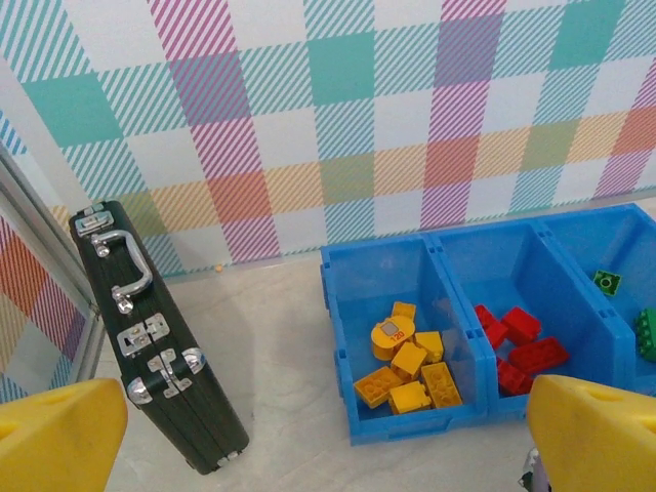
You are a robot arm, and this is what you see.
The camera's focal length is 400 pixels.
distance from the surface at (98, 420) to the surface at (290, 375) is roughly 48 centimetres
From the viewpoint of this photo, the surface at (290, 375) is 55 centimetres away.
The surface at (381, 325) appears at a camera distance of 55 centimetres.
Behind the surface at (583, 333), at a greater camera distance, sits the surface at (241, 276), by 22 centimetres.
